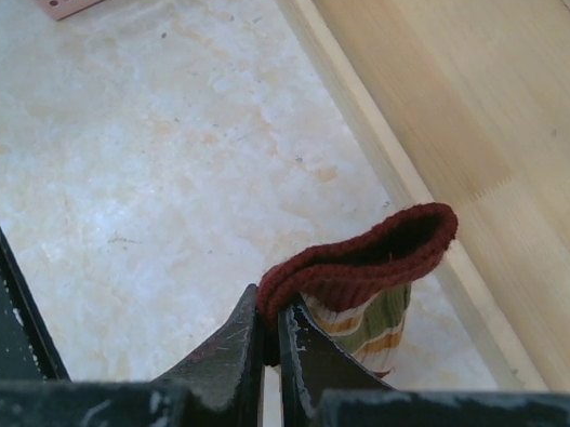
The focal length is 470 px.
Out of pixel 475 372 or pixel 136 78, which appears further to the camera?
pixel 136 78

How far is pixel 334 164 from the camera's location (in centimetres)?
41.0

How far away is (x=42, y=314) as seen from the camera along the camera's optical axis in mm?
406

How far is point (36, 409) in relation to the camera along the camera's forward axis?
3.2cm

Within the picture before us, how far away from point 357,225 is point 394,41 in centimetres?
17.5

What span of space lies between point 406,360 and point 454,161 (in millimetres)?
168

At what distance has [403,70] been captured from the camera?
42.1 centimetres

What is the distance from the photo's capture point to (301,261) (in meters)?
0.12

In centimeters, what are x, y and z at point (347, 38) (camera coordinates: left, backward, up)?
(-5.8, -43.8, 16.2)

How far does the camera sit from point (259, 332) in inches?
4.17

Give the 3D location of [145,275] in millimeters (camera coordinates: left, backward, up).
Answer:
(121, -403, -54)

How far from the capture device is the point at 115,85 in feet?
1.52

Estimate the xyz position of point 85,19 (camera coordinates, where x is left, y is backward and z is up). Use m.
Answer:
(0.206, -0.489, 0.200)

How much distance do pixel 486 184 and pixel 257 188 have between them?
0.626ft

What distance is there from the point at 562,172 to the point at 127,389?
0.42 metres

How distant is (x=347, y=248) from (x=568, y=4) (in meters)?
0.42

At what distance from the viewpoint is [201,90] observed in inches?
17.64

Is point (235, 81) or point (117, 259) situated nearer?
point (117, 259)

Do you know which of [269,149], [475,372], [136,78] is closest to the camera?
[475,372]

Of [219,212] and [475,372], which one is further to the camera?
[219,212]

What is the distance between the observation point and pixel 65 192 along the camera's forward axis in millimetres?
436

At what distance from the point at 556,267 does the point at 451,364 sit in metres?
0.11

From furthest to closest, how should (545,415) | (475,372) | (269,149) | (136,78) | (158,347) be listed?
1. (136,78)
2. (269,149)
3. (158,347)
4. (475,372)
5. (545,415)
